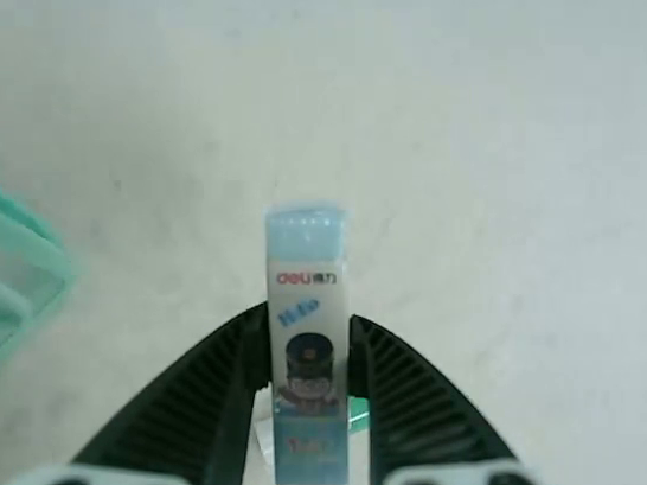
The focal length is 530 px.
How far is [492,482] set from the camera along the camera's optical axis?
2.90 inches

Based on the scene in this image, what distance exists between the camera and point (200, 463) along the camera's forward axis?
82 mm

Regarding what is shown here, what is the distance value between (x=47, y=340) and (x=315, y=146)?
0.16 m

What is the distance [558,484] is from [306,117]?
22.3 cm

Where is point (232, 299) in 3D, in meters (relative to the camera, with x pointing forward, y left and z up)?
(0.259, 0.044, -0.028)

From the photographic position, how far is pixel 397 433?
3.45 inches

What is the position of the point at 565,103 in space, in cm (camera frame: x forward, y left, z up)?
(29.9, -13.6, 7.8)

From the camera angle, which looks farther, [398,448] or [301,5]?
[301,5]

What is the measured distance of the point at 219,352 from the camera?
11.0 cm

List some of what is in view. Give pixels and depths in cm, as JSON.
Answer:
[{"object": "pale-blue eraser", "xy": [308, 250], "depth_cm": 10.8}]

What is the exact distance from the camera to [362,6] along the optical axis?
11.57 inches

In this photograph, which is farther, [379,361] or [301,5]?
[301,5]

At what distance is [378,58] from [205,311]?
0.532ft

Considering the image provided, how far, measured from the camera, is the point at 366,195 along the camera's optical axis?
0.28m

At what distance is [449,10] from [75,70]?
0.665 ft

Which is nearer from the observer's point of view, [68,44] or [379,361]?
[379,361]

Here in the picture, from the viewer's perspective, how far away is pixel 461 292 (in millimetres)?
274

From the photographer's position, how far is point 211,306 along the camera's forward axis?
0.26 m
